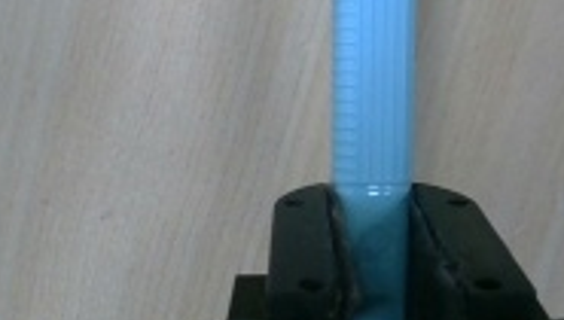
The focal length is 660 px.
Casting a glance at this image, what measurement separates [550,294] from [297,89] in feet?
0.228

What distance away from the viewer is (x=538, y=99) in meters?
0.136

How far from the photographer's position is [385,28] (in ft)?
0.271

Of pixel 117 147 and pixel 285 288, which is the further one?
pixel 117 147

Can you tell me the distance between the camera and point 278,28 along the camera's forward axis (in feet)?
0.457

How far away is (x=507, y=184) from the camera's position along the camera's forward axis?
0.450 ft

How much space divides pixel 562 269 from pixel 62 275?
0.108 meters

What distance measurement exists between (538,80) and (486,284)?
3.03 inches

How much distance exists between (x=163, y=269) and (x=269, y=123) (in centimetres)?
3.9

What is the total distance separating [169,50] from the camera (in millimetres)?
141

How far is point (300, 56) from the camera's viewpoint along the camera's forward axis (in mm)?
139

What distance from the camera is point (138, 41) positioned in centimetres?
14.2

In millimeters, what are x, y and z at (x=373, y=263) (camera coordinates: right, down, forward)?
(13, 14, 89)

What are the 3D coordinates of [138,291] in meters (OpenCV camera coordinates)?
(-0.031, 0.029, 0.145)

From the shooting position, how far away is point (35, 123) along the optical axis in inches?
5.70

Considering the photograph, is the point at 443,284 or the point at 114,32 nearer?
the point at 443,284

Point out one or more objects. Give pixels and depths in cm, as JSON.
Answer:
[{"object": "stick", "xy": [373, 10], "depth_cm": 8.2}]
